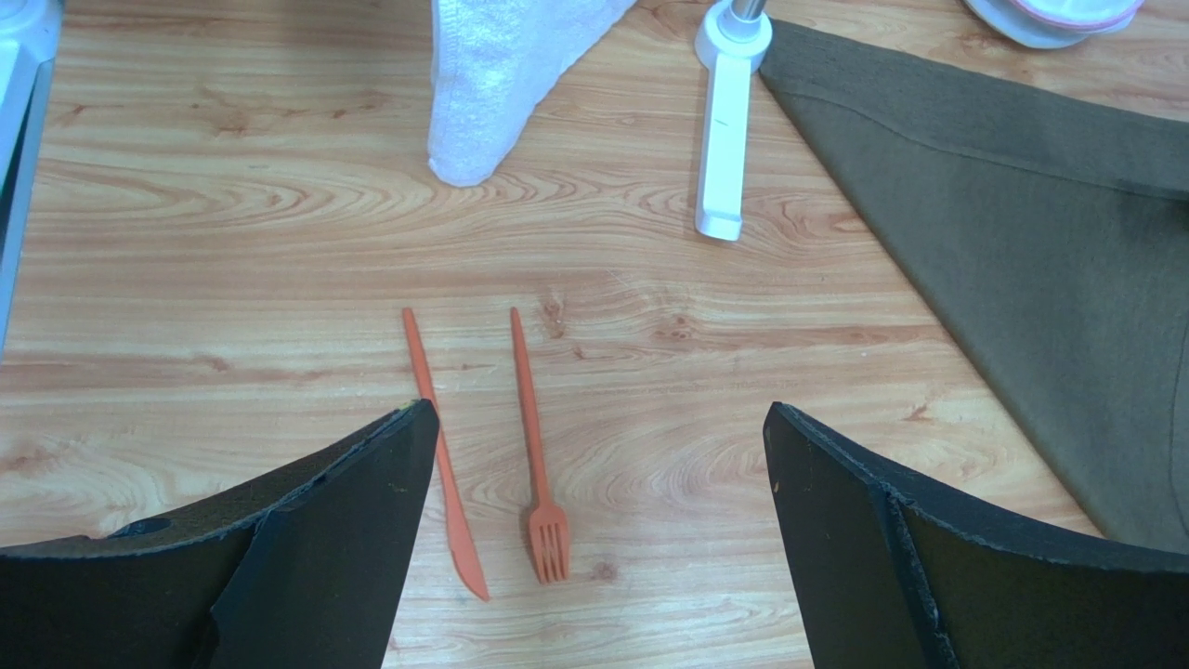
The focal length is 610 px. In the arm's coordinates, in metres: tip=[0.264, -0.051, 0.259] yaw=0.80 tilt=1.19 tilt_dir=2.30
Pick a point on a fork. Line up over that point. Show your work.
Fork: at (546, 518)
Going straight down, the gripper lands at: (531, 485)
Error right in the picture ≈ 0.010 m
Error up in the picture ≈ -0.020 m
Picture right, in the arm's axes = (cos(yaw), sin(yaw)) = (cos(0.80), sin(0.80)) = (0.697, 0.717)
Picture up, in the arm's axes = (-sin(yaw), cos(yaw)) = (-0.717, 0.697)
Move = error right × picture right + error up × picture up = 0.010 × (0.697, 0.717) + (-0.020) × (-0.717, 0.697) = (0.021, -0.007) m
New position = tip + move = (0.264, -0.051) + (0.021, -0.007) = (0.285, -0.058) m
Length of the move = √(0.021² + (-0.007)²) = 0.022 m
Lined up to begin with (within 0.02 m)? 0.022 ≥ 0.02, so no
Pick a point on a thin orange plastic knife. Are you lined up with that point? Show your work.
Thin orange plastic knife: at (464, 554)
Going straight down, the gripper lands at: (531, 485)
Error right in the picture ≈ -0.038 m
Error up in the picture ≈ -0.041 m
Picture right, in the arm's axes = (cos(yaw), sin(yaw)) = (cos(0.80), sin(0.80)) = (0.697, 0.717)
Picture up, in the arm's axes = (-sin(yaw), cos(yaw)) = (-0.717, 0.697)
Move = error right × picture right + error up × picture up = -0.038 × (0.697, 0.717) + (-0.041) × (-0.717, 0.697) = (0.003, -0.056) m
New position = tip + move = (0.264, -0.051) + (0.003, -0.056) = (0.267, -0.107) m
Length of the move = √(0.003² + (-0.056)²) = 0.056 m
Lined up (within 0.02 m)? 0.056 ≥ 0.02, so no
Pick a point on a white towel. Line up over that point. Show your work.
White towel: at (509, 43)
Going straight down, the gripper lands at: (531, 485)
Error right in the picture ≈ -0.030 m
Error up in the picture ≈ 0.194 m
Picture right, in the arm's axes = (cos(yaw), sin(yaw)) = (cos(0.80), sin(0.80)) = (0.697, 0.717)
Picture up, in the arm's axes = (-sin(yaw), cos(yaw)) = (-0.717, 0.697)
Move = error right × picture right + error up × picture up = -0.030 × (0.697, 0.717) + 0.194 × (-0.717, 0.697) = (-0.160, 0.114) m
New position = tip + move = (0.264, -0.051) + (-0.160, 0.114) = (0.104, 0.063) m
Length of the move = √((-0.160)² + 0.114²) = 0.196 m
Lined up to begin with (within 0.02 m)? 0.196 ≥ 0.02, so no
